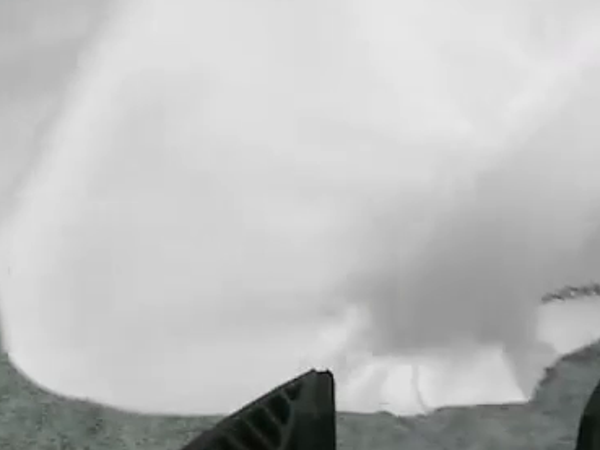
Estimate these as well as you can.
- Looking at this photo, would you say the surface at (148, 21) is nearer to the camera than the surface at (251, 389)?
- yes
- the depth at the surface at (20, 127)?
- 0.147 m
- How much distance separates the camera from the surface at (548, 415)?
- 0.165 m
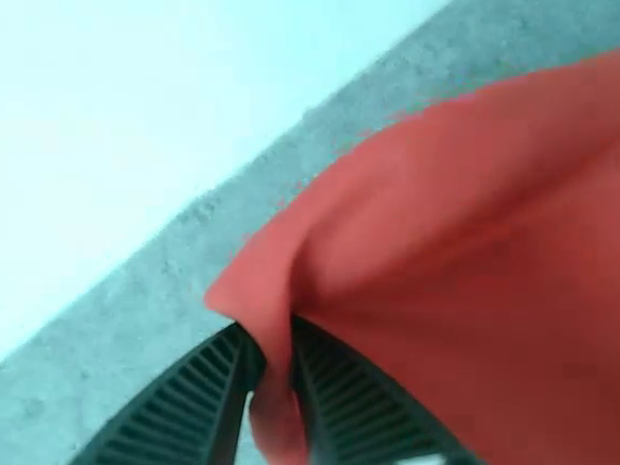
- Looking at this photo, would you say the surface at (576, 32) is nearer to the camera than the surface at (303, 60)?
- yes
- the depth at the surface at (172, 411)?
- 0.093 m
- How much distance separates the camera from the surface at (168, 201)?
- 0.337 m
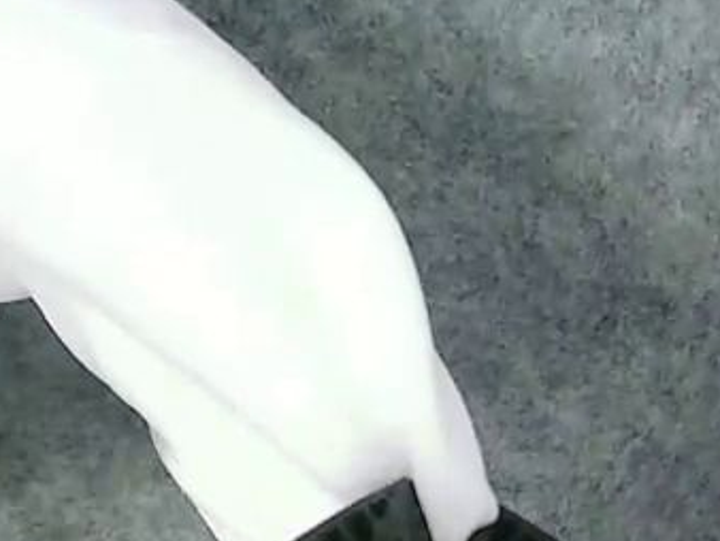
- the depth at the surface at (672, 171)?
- 0.237 m
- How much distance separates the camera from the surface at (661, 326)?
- 0.239 m
